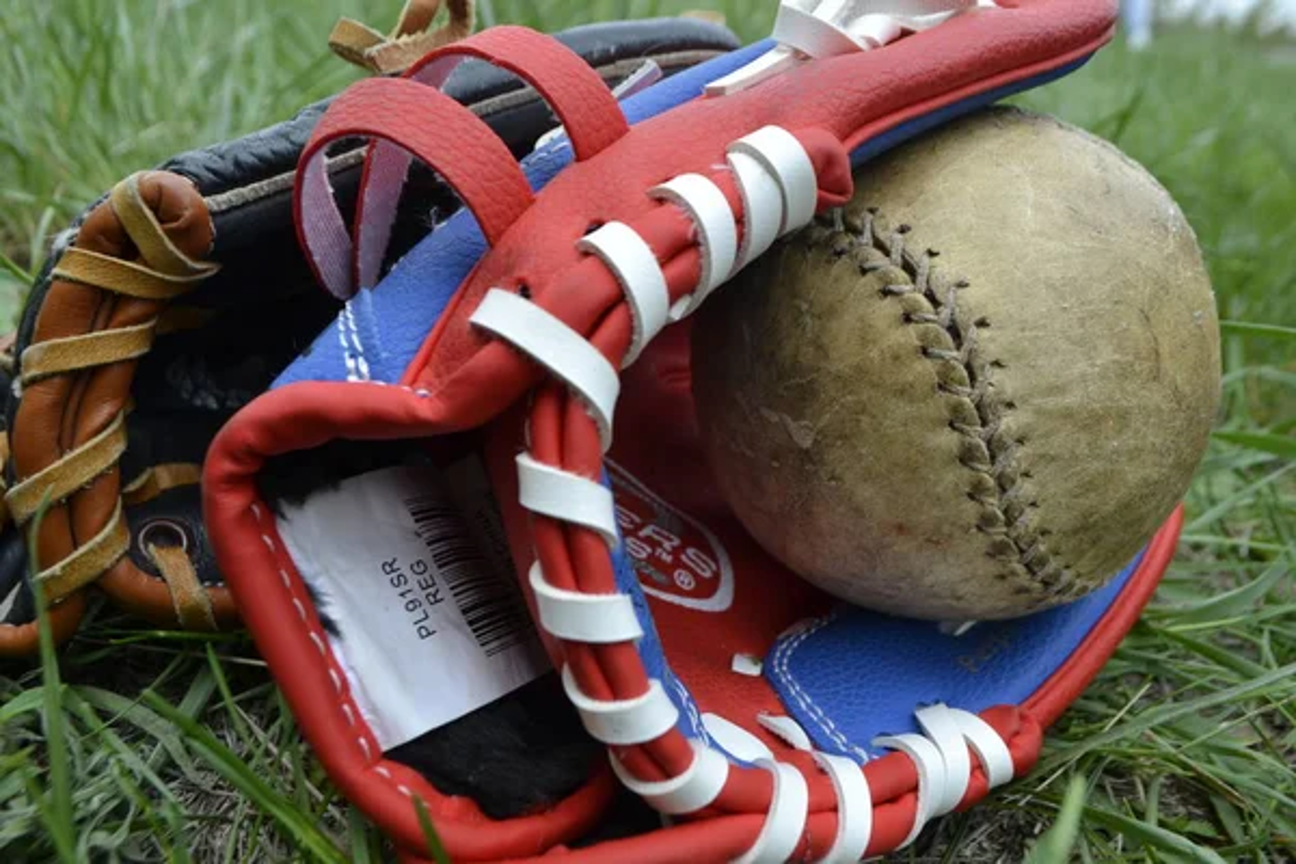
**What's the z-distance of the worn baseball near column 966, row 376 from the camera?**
About 10.0 inches

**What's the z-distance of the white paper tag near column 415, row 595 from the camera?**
About 10.4 inches

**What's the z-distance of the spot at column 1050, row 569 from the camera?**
About 10.4 inches

